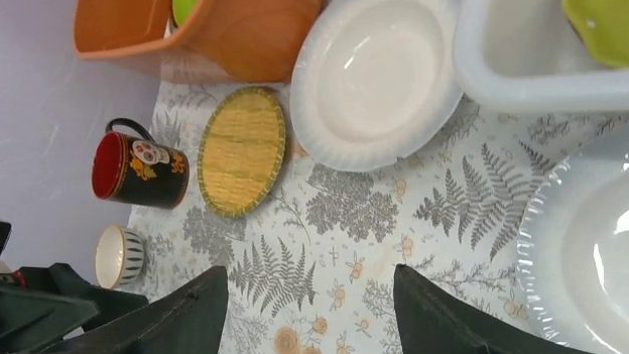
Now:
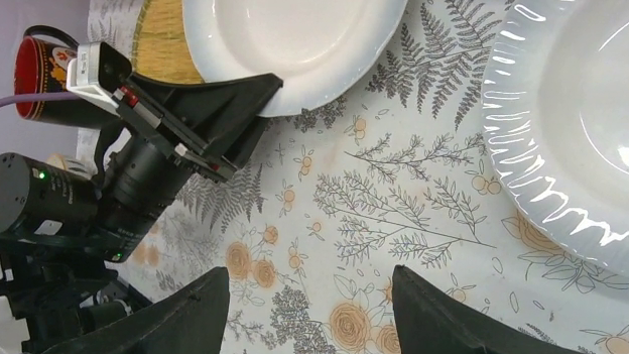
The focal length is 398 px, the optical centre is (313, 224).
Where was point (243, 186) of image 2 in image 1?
[296, 278]
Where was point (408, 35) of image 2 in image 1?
[452, 179]
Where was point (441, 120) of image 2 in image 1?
[478, 251]
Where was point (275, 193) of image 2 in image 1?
[327, 289]
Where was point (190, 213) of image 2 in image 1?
[241, 294]
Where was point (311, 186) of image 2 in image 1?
[361, 288]
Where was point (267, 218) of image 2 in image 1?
[318, 310]
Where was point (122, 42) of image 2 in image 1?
[186, 134]
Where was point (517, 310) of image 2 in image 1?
out of view
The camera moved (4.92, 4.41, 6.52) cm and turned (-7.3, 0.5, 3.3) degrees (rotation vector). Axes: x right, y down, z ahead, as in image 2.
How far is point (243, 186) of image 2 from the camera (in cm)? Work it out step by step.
In image 1: (296, 278)
Lens distortion: small
Corrected for the turn = (296, 278) rotated by (7.3, -0.5, -3.3) degrees = (294, 228)
Disparity in x = 294 - 243 = 51 px
Pixels from centre = 294 - 313 = -19 px
Depth = (focal length * move right - pixels from centre * move ahead) / disparity = (398 * 4.92 - (-19) * 6.52) / 51 = (1958.16 - (-123.88)) / 51 = 2082.04 / 51 = 40.8 cm
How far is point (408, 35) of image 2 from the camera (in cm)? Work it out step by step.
In image 1: (452, 179)
Lens distortion: small
Corrected for the turn = (452, 179) rotated by (7.3, -0.5, -3.3) degrees = (447, 119)
Disparity in y = 119 - 35 = 84 px
Pixels from centre = 119 - 224 = -105 px
Depth = (focal length * move down - pixels from centre * move ahead) / disparity = (398 * 4.41 - (-105) * 6.52) / 84 = (1755.18 - (-684.6)) / 84 = 2439.78 / 84 = 29.0 cm
